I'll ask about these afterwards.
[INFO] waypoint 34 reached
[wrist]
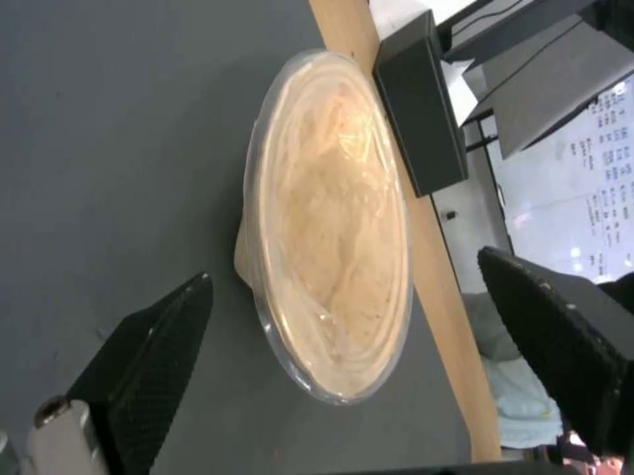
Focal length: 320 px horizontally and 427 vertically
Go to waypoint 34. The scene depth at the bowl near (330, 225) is 24.1 cm.
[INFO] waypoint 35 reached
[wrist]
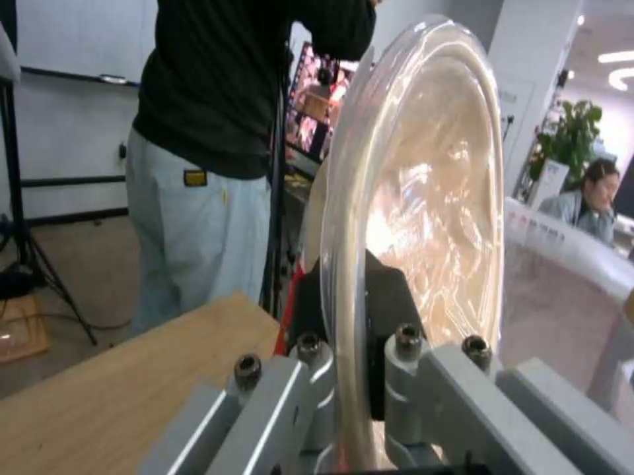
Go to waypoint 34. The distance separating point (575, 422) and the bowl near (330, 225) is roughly 17.6 cm.
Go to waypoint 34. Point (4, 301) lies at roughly 11.2 cm from the camera.
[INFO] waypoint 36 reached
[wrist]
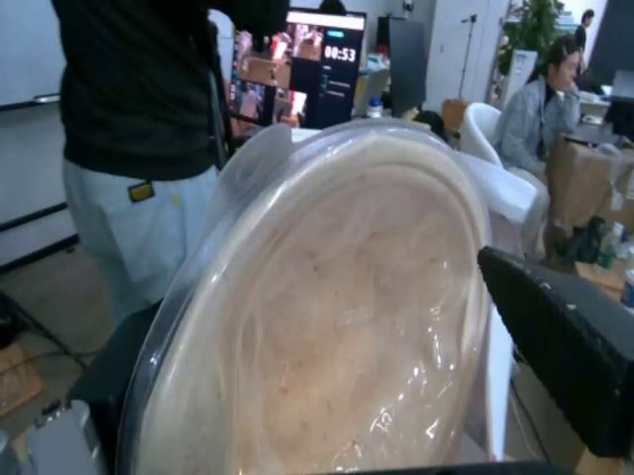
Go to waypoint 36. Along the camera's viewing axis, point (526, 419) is 140.2 cm out.
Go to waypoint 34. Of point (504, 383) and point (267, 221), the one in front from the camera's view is point (267, 221).
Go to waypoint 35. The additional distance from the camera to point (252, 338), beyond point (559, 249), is 22.0 cm.
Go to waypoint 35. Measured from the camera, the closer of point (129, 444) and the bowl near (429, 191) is the bowl near (429, 191).
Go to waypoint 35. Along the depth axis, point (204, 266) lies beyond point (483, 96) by 62.8 cm.
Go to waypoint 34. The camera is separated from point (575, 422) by 8.0 cm.
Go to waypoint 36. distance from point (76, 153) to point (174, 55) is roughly 26.2 cm
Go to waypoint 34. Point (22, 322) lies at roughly 11.5 cm from the camera.
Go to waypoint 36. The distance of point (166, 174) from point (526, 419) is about 159.2 cm.
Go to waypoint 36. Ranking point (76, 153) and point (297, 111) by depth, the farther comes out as point (297, 111).
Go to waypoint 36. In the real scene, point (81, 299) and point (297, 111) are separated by 150.0 cm, point to point.
